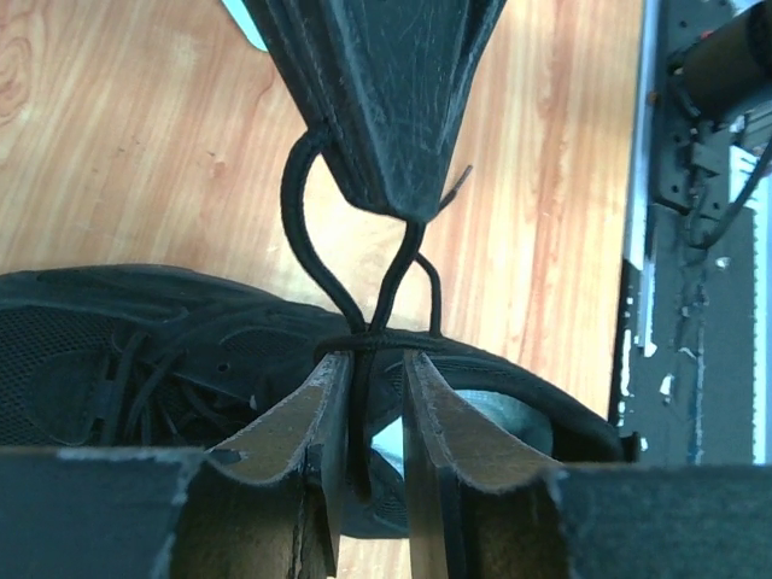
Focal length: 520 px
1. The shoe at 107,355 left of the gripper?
Yes
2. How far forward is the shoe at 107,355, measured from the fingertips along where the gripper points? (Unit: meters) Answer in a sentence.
Counting only the direction the gripper points, the shoe at 107,355 is ahead of the jaw tips by 0.012 m.
